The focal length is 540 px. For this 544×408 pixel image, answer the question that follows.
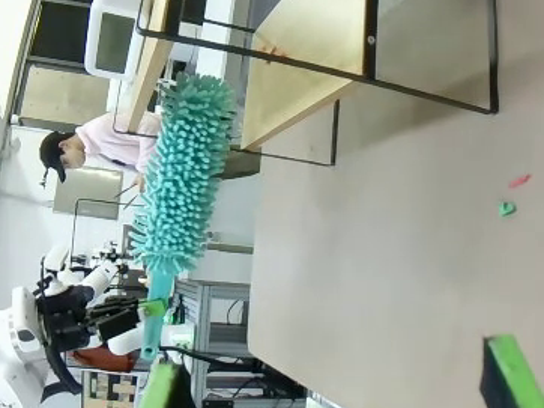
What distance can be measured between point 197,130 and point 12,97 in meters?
5.466

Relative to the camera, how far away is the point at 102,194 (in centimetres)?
591.6

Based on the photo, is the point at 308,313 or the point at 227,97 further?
the point at 308,313

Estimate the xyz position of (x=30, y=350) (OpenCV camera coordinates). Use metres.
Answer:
(-0.344, 0.205, 0.699)

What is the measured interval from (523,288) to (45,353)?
0.626 m

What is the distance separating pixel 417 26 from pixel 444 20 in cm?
6.0

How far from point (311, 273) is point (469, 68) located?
47.7 cm

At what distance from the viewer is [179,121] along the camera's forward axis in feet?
2.366

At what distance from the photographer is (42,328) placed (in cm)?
71.2

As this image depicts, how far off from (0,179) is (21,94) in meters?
0.994

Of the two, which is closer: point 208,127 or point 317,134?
point 208,127

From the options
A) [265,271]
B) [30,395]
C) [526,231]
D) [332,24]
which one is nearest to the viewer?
[526,231]

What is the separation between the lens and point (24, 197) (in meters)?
5.581

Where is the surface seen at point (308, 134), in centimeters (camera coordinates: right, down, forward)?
(6.8, -12.9, 100.6)

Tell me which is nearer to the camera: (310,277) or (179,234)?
(179,234)

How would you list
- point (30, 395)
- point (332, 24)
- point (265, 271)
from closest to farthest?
point (332, 24)
point (30, 395)
point (265, 271)

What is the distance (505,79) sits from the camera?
1.671 ft

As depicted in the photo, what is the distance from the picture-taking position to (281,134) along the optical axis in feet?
3.785

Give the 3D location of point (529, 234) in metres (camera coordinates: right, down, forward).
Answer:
(0.237, 0.029, 0.461)

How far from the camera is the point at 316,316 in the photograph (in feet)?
2.927

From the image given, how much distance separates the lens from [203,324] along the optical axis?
8.117 feet

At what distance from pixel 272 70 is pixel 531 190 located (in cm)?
39.5

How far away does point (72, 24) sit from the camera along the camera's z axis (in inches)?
224.38
